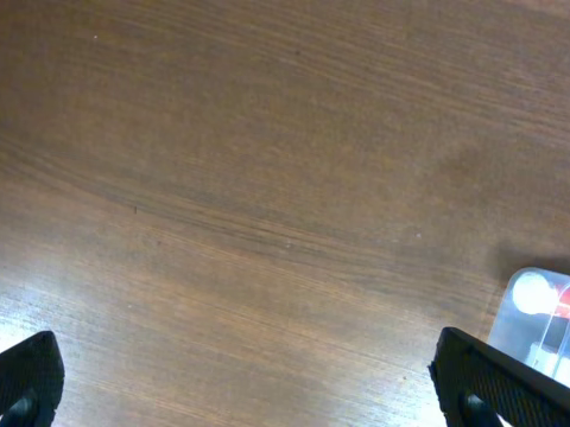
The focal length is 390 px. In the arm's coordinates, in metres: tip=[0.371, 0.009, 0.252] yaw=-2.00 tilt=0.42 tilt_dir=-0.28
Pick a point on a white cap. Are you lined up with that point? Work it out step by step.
White cap: pixel (533, 294)
Where the gripper would land: (269, 240)
Gap right in the image ≈ 0.219 m
Gap up in the image ≈ -0.037 m
Image right, in the arm's axes = (cos(yaw), sin(yaw)) = (cos(-2.00), sin(-2.00)) = (-0.416, -0.909)
Image up, in the arm's axes = (-sin(yaw), cos(yaw)) = (0.909, -0.416)
Move = gap right × image right + gap up × image up = 0.219 × (-0.416, -0.909) + (-0.037) × (0.909, -0.416) = (-0.125, -0.184) m
Target = tip + move = (0.371, 0.009) + (-0.125, -0.184) = (0.246, -0.175) m
Distance to move = √((-0.125)² + (-0.184)²) = 0.222 m
Lined up (within 0.02 m)? 0.222 ≥ 0.02, so no
